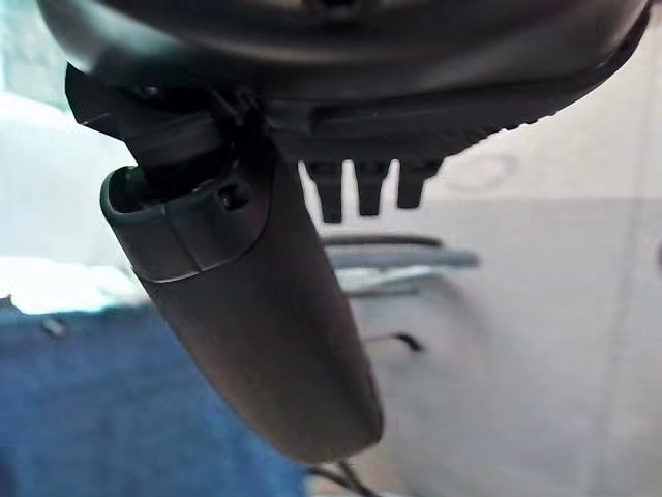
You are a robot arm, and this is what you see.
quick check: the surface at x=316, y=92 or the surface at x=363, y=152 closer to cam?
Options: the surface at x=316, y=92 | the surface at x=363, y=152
the surface at x=316, y=92
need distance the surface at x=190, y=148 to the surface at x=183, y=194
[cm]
1 centimeter
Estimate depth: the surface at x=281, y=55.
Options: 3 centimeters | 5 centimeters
5 centimeters
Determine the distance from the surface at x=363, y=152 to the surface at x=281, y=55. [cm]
4 centimeters
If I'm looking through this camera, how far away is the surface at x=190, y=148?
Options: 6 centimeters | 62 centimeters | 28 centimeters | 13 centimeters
6 centimeters
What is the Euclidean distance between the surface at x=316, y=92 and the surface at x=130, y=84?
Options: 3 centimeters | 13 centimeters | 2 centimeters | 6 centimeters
3 centimeters
